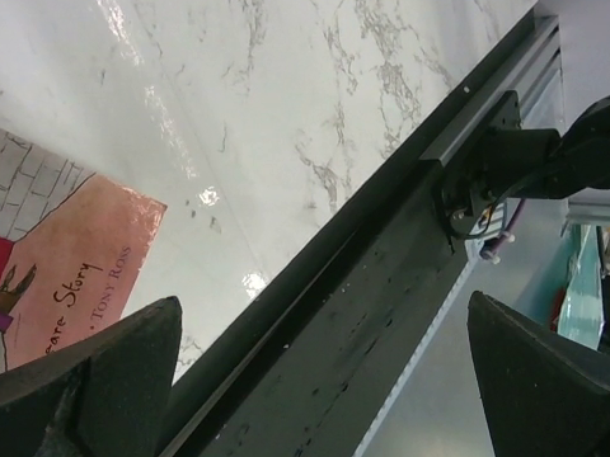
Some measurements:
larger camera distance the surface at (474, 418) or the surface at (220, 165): the surface at (474, 418)
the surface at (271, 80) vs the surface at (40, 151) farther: the surface at (271, 80)
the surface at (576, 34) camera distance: 637 mm
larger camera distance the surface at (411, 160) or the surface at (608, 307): the surface at (608, 307)
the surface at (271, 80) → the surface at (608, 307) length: 1303 mm
